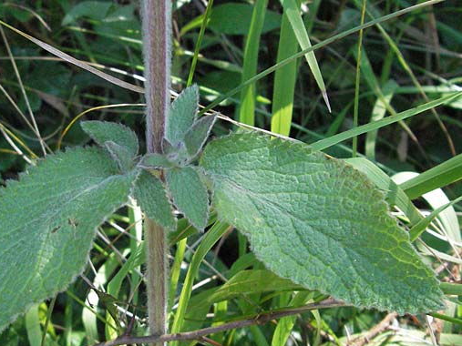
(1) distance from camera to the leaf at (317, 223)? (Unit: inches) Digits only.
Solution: 11.1
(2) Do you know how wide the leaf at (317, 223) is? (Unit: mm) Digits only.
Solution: 38
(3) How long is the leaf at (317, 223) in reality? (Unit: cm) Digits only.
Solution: 8.2
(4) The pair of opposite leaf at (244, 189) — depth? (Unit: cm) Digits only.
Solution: 29.2
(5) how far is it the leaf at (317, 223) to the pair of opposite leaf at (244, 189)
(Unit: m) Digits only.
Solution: 0.025
